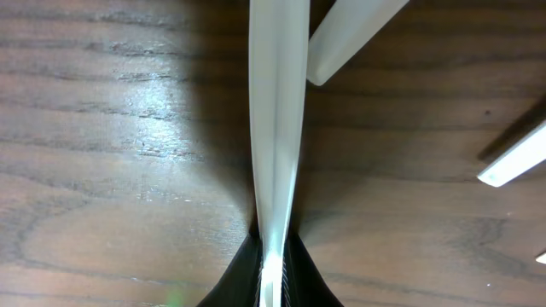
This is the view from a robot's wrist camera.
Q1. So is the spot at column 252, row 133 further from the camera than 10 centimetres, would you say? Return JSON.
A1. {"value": false}

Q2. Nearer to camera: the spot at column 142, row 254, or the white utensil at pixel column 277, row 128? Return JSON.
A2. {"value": "white utensil at pixel column 277, row 128"}

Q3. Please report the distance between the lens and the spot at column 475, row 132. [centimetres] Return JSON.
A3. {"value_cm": 7}

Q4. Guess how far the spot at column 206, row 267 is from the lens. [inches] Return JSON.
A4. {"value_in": 4}

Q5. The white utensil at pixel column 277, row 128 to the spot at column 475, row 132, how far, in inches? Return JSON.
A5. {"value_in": 2}

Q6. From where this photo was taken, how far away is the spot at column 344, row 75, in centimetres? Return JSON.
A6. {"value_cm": 6}

